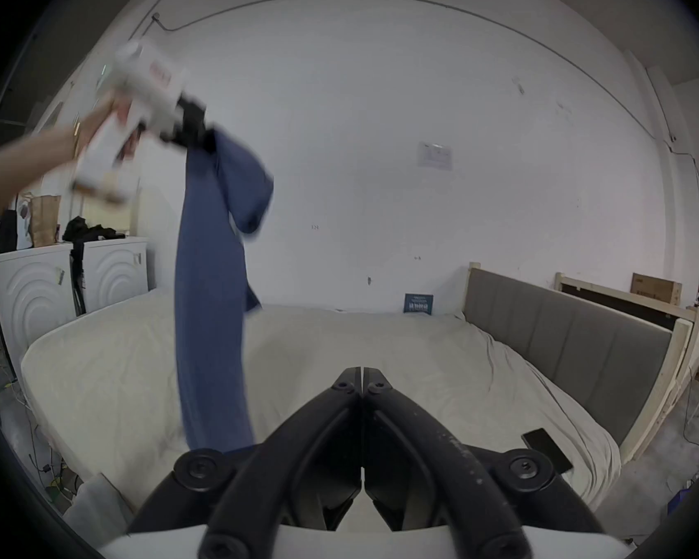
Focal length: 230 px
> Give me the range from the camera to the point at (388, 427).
7 cm
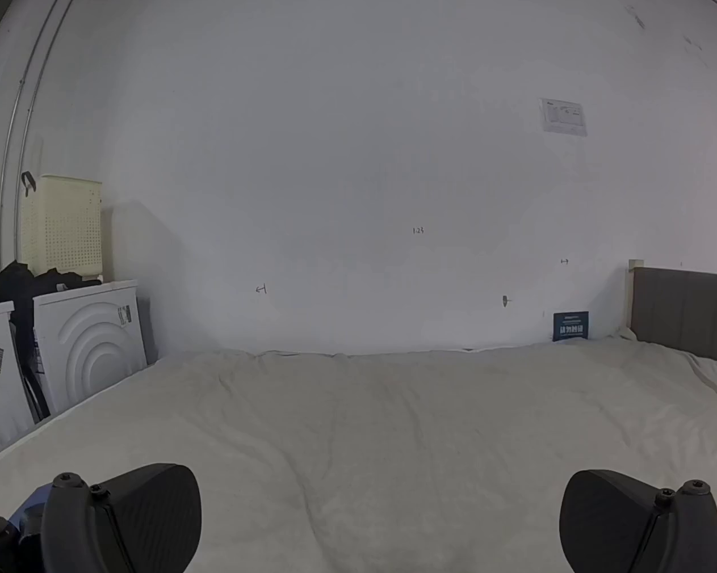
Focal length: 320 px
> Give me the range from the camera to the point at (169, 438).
57 cm
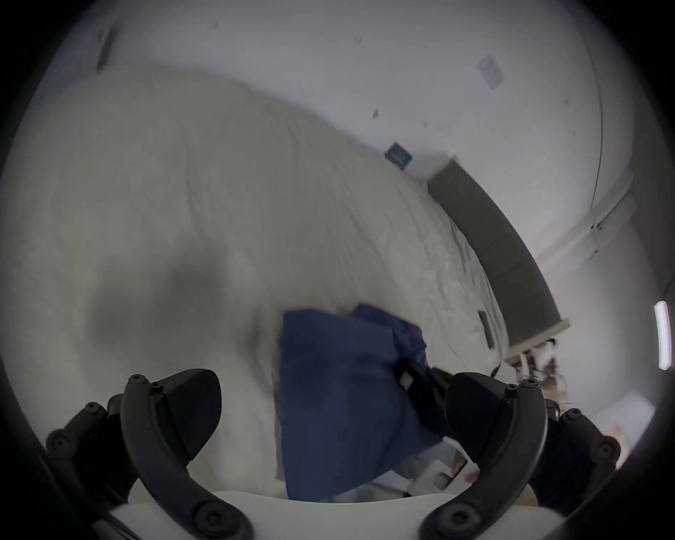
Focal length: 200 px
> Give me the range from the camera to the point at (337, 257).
29 cm
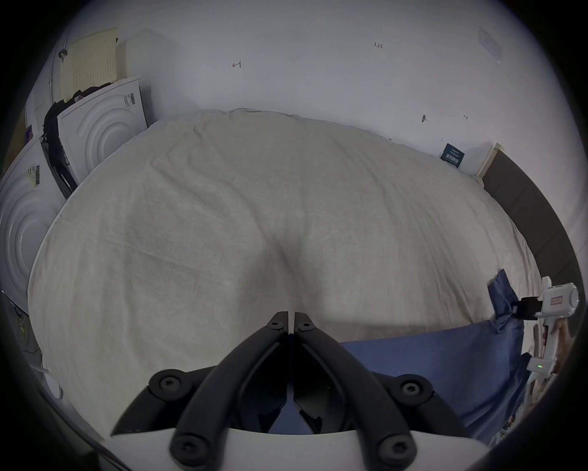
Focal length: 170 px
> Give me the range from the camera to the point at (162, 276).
17 cm
